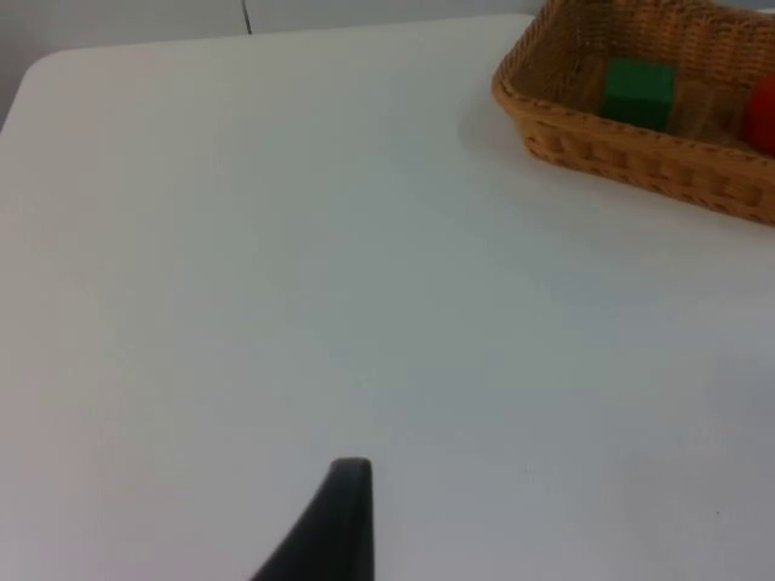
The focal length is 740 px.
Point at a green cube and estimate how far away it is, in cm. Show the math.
Location: (638, 85)
Edges: (605, 87), (672, 99)
Span in the image = √((672 - 605)² + (99 - 87)²) = 68 px
Actual span ≈ 4.8 cm
Distance from the camera = focal length × actual span / span in the image = 740 × 4.8 / 68 = 52.2 cm
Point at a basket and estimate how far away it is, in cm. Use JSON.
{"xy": [550, 79], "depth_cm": 62.5}
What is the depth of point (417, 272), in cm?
52.8
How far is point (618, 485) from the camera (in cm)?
41.9
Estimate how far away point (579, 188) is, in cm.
57.7
